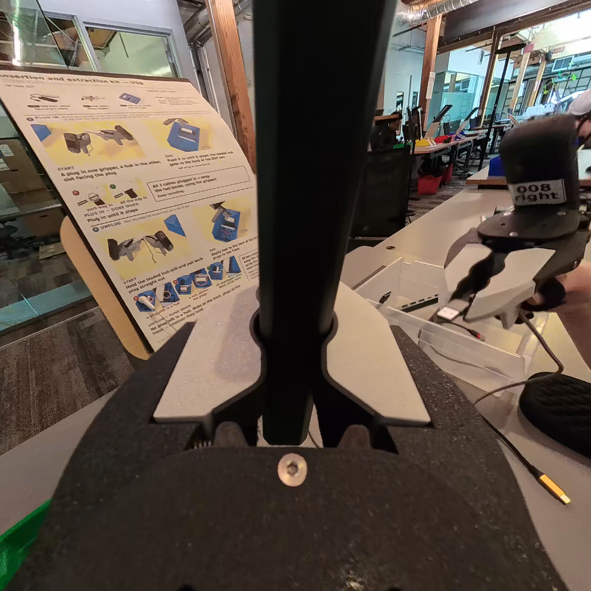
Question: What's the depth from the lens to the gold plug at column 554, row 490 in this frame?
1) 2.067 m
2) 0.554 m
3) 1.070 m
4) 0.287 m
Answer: 4) 0.287 m

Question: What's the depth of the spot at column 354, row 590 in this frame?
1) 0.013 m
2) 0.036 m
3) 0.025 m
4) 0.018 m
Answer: 2) 0.036 m

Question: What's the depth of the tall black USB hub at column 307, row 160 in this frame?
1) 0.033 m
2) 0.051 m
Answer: 2) 0.051 m

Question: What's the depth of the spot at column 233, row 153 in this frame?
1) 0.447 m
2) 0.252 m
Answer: 1) 0.447 m

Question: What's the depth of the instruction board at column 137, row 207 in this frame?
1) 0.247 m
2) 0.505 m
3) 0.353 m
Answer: 3) 0.353 m

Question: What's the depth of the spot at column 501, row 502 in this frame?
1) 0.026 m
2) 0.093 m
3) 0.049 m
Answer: 3) 0.049 m

